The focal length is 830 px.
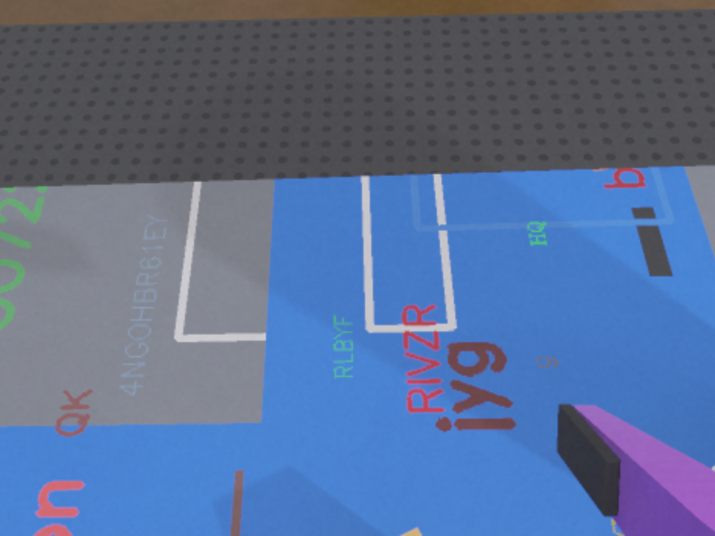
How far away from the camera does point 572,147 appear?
0.331 metres

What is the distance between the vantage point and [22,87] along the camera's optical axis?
0.359 metres

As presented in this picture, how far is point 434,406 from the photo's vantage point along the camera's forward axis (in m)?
0.266

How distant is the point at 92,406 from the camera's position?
26.7 cm

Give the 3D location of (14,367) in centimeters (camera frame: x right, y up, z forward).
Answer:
(-11.6, -3.4, 27.6)

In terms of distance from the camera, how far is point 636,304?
28.7cm

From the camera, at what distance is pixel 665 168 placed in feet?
1.059

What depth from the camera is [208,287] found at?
29.4cm

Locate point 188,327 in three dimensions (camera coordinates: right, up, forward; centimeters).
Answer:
(-5.8, -2.1, 28.4)

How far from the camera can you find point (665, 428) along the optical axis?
0.855 feet

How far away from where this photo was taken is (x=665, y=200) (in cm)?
31.3

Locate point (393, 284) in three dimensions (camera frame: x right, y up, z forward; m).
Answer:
(0.012, -0.006, 0.293)
